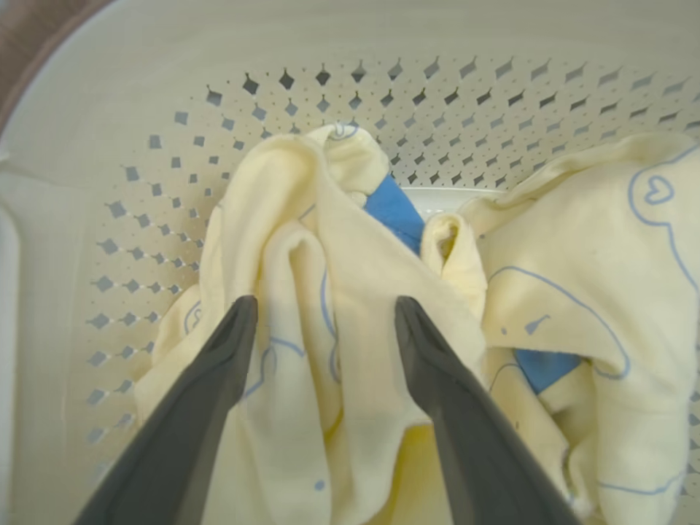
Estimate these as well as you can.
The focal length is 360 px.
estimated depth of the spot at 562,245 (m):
0.131
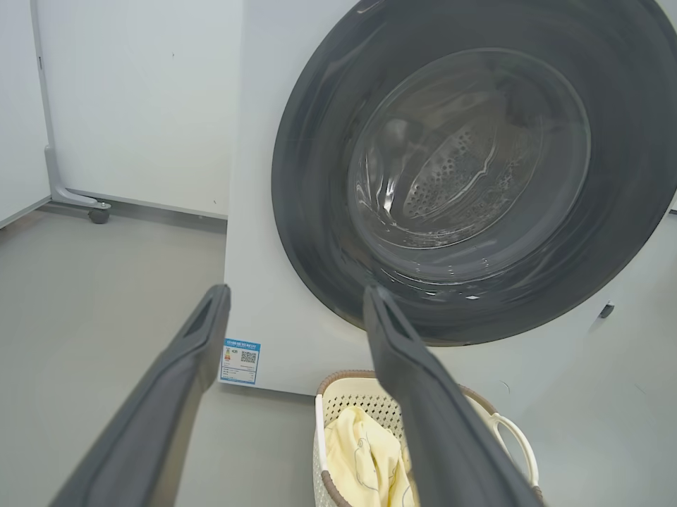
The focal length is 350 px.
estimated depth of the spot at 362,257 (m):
0.480
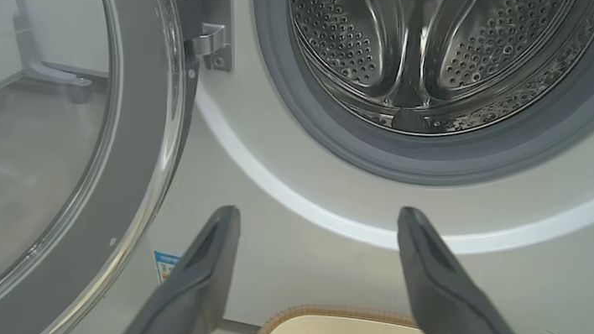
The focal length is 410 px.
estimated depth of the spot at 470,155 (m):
0.381
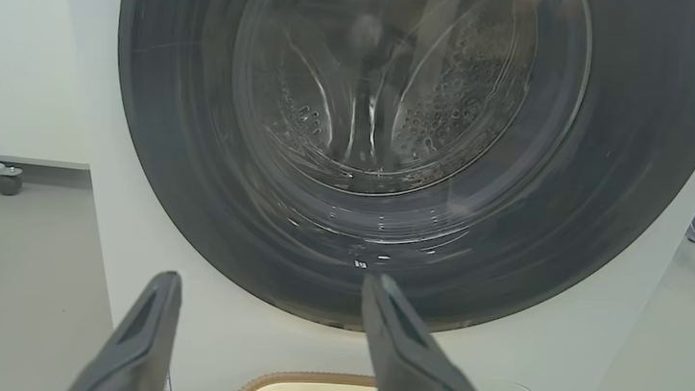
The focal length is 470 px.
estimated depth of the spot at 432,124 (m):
0.480
